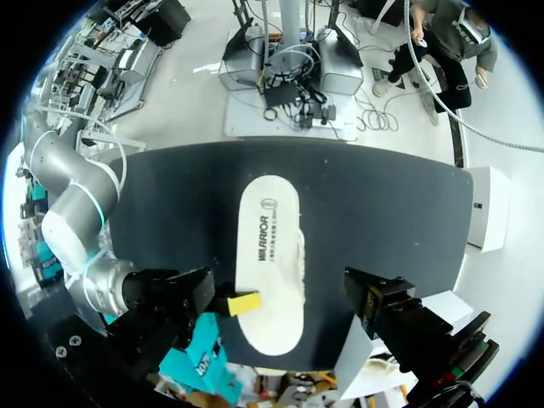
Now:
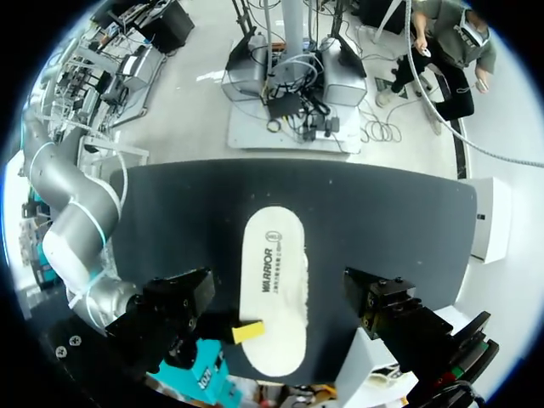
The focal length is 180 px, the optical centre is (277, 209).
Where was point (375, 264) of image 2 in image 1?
[372, 244]
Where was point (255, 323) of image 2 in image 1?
[251, 294]
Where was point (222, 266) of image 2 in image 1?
[219, 247]
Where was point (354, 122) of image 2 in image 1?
[350, 111]
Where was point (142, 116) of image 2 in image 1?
[139, 109]
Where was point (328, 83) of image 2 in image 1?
[325, 72]
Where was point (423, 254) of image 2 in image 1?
[420, 236]
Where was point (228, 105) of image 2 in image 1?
[225, 95]
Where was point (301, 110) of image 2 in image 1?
[297, 99]
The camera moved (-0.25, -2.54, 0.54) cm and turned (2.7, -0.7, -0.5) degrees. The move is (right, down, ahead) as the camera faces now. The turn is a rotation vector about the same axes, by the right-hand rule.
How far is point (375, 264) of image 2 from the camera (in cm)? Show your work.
In image 1: (372, 244)
Lens distortion: too large to triangulate
Estimated depth ≈ 33.5 cm
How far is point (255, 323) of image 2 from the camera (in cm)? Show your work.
In image 1: (251, 294)
Lens distortion: too large to triangulate
Estimated depth ≈ 17.8 cm
